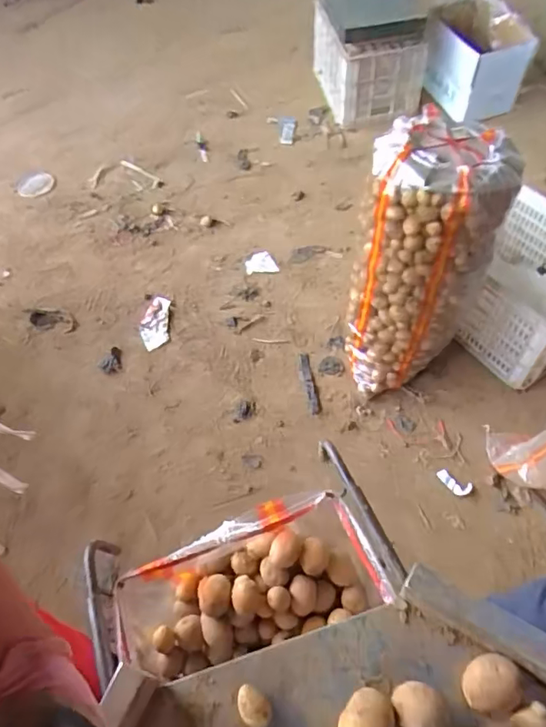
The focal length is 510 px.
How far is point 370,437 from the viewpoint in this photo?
140.4 centimetres

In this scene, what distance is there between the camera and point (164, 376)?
5.146 ft

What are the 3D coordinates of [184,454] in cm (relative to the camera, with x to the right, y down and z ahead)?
(-24.5, 25.3, 141.2)

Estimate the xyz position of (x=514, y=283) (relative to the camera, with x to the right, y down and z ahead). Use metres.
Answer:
(0.768, -0.256, 1.616)

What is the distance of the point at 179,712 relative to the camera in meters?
0.452

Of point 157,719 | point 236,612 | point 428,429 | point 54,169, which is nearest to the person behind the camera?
point 157,719

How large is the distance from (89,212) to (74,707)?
6.774 ft

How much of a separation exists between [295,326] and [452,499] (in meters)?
0.699

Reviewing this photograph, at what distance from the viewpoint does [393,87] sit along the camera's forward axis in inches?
83.69

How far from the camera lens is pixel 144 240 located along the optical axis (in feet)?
6.637

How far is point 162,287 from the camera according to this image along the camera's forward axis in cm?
179.3

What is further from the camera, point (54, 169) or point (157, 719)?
point (54, 169)

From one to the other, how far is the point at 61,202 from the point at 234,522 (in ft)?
6.558

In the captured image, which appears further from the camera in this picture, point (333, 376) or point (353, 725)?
point (333, 376)

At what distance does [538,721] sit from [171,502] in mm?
1086

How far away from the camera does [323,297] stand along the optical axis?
1.713m

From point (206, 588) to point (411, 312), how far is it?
30.78 inches

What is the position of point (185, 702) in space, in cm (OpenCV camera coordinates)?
(-7.8, 30.4, 45.5)

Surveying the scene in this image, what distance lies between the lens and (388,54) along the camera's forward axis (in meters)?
1.952

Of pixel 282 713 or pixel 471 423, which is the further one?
pixel 471 423

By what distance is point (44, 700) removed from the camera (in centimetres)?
33.8

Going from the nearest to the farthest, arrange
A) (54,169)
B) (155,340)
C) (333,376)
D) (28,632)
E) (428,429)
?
(28,632), (428,429), (333,376), (155,340), (54,169)

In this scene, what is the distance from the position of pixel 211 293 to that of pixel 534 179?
128.4 cm
